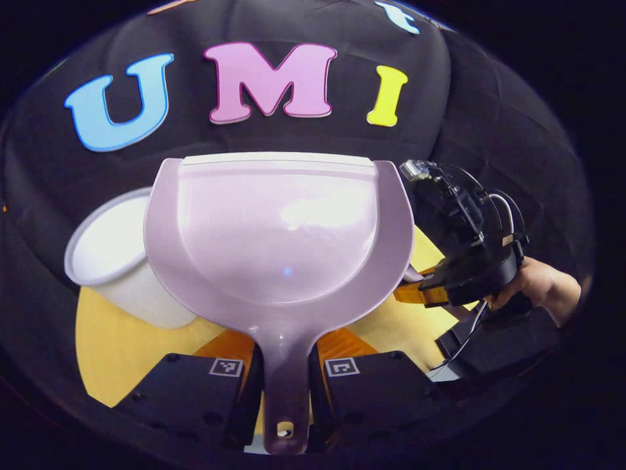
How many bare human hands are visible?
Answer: There is one bare hand visible.
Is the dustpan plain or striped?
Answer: Plain
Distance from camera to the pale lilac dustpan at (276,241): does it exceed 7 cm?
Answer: Yes.
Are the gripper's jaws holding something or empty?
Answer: They are holding something by its handle.
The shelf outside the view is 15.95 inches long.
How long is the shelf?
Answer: 15.95 inches
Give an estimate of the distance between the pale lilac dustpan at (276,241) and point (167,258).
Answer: It comes to 8.3 cm.
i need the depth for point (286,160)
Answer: Roughly 15.8 cm.
